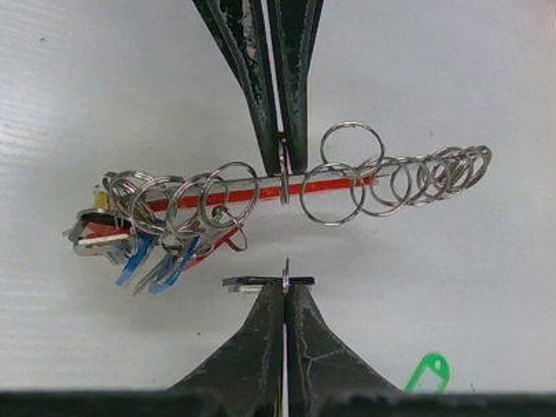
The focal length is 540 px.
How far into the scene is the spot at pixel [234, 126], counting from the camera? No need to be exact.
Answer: 293 millimeters
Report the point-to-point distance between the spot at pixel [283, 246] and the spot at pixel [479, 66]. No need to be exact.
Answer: 205 millimeters
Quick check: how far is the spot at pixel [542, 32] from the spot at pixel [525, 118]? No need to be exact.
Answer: 80 millimeters
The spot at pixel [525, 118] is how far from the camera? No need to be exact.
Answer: 389 millimeters
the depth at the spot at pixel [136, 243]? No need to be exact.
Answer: 177 millimeters
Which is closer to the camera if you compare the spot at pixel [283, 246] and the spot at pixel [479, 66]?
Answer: the spot at pixel [283, 246]
